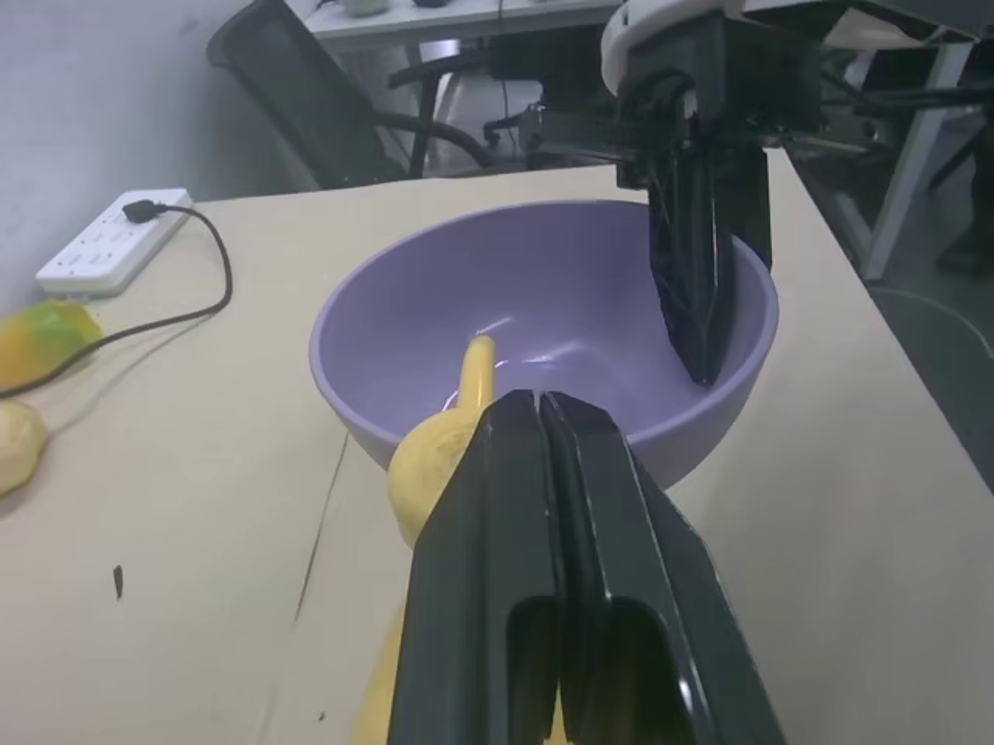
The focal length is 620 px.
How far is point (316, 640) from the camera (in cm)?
31.7
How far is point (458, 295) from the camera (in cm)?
24.1
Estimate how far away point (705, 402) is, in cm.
14.5
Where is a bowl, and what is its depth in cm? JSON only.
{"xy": [545, 318], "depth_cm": 24.4}
